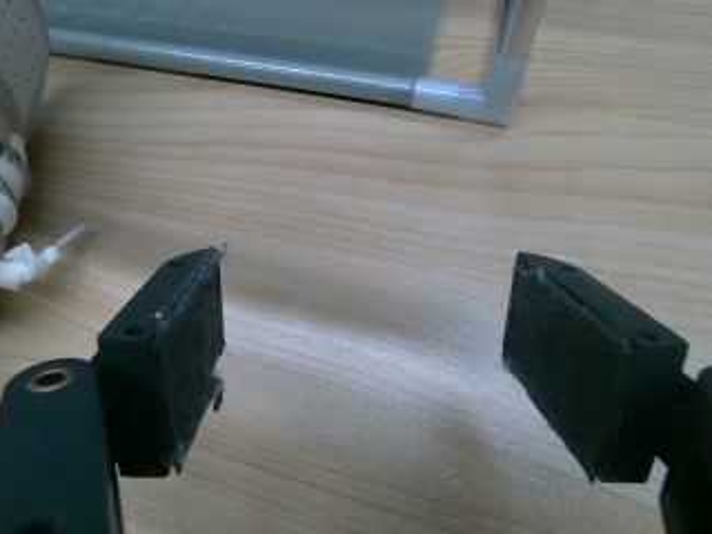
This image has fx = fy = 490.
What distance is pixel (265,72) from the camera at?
around 18.4 centimeters

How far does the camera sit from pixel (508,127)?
around 17.7 centimeters

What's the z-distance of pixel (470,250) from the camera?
around 14.9 centimeters

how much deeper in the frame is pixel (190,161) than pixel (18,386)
around 10.7 centimeters

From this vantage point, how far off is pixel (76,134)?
around 17.5 centimeters

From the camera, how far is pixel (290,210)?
around 15.7 centimeters

